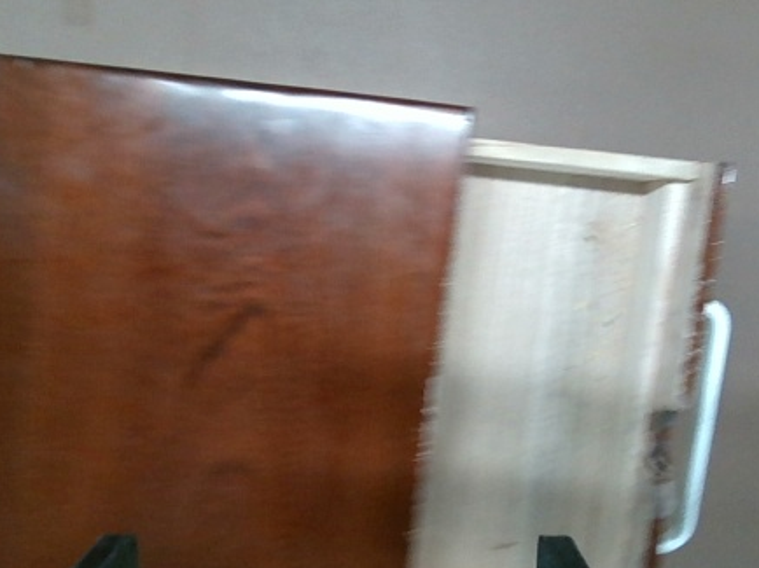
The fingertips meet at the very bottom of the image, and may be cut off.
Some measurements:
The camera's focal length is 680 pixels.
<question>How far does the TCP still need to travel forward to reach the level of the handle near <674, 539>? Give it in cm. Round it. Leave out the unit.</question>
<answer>25</answer>
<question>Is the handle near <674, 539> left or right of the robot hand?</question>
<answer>right</answer>
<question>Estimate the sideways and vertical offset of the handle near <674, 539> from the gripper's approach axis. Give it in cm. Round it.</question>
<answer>right: 19; down: 11</answer>
